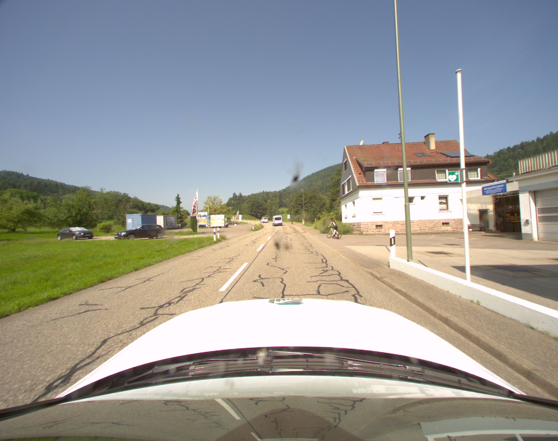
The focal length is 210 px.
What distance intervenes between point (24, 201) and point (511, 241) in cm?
5571

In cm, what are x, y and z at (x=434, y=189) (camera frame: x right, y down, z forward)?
(1523, -299, 2093)

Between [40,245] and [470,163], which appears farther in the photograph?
[470,163]

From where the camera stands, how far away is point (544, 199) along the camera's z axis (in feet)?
40.5

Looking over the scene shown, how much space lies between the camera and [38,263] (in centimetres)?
950

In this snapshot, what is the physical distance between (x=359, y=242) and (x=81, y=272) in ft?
45.8

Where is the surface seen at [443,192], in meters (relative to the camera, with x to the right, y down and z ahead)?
(16.03, -2.63, 20.89)

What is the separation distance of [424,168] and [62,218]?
5813cm

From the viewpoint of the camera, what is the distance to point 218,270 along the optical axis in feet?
21.8

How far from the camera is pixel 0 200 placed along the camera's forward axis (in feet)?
101

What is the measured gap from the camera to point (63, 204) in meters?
40.8

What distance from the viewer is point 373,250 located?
9.55 m

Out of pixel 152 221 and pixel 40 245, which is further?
pixel 152 221

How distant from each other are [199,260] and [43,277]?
15.9 ft

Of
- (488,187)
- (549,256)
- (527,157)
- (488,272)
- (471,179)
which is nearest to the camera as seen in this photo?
(488,272)

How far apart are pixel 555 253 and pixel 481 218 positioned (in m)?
15.0

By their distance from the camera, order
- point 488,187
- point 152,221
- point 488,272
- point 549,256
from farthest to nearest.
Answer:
point 152,221 > point 488,187 > point 549,256 > point 488,272

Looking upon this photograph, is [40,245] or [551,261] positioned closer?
[551,261]

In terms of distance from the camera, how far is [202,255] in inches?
389

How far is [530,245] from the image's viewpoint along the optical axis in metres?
10.7

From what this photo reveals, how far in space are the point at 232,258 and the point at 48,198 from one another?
167ft

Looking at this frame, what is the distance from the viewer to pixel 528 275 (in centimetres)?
544

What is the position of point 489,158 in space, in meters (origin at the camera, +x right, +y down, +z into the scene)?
(20.30, -5.89, 20.47)
